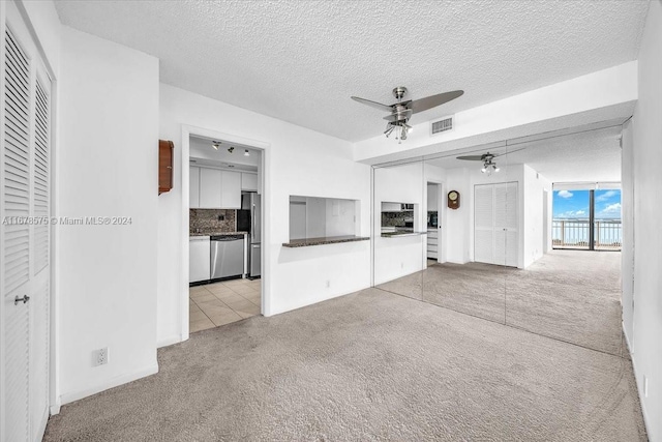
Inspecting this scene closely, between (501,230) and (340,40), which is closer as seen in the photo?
(340,40)

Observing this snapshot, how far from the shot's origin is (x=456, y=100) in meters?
2.91

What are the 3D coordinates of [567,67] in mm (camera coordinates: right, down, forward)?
(2059, -1334, 2266)

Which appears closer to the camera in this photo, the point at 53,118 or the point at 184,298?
the point at 53,118

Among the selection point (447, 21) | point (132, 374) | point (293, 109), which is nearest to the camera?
point (447, 21)

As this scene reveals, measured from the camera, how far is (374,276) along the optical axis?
193 inches

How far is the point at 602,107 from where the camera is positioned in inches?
89.7

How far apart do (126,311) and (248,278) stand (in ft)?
11.4

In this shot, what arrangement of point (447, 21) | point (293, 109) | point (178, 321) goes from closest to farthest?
point (447, 21) < point (178, 321) < point (293, 109)

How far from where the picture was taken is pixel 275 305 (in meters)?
3.51

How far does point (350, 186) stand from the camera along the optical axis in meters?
4.55

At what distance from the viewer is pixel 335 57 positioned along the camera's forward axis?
219 cm

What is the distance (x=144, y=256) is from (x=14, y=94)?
50.7 inches

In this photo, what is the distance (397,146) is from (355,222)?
153 cm

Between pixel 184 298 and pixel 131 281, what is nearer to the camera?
pixel 131 281

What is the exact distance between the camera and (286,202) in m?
3.64

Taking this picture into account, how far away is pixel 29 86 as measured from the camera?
4.45ft

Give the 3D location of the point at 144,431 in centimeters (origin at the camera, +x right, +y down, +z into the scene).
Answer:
(-115, 129, 160)

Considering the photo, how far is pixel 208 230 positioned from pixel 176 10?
176 inches

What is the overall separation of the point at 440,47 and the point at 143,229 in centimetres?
279

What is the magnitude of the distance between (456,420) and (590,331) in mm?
2181

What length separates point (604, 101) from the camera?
2266 mm

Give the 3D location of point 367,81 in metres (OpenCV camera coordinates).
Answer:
(0.36, -1.37, 2.56)
